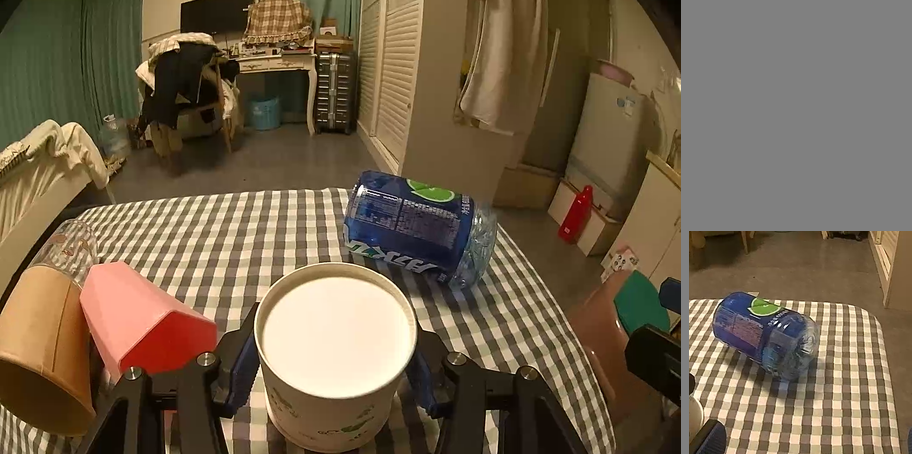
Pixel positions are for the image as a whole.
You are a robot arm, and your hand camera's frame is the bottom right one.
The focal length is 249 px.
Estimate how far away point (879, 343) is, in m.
0.317
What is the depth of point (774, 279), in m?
1.531
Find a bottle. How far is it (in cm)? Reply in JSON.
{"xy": [765, 336], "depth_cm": 23.1}
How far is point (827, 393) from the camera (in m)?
0.258
